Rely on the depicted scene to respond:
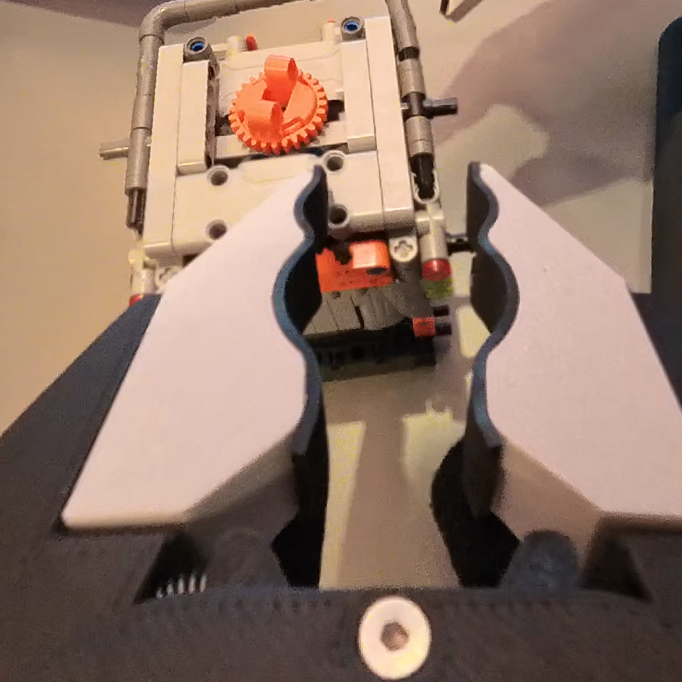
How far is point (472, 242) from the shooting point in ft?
0.423

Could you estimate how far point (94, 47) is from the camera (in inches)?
12.63

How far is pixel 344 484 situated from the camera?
0.236 m

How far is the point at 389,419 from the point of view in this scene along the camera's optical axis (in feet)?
0.782

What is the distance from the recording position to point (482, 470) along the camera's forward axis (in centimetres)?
7.7

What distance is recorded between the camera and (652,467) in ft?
0.221

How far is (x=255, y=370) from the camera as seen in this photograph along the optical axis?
8.3cm

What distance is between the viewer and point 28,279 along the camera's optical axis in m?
0.286

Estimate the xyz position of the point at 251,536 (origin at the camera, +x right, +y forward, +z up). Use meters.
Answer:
(-0.008, 0.066, -0.019)

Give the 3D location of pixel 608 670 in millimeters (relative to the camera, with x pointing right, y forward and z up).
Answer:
(22, 51, -26)

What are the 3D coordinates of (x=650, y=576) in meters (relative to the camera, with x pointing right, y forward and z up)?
(0.031, 0.059, -0.022)

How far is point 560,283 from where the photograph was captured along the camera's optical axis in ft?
0.302
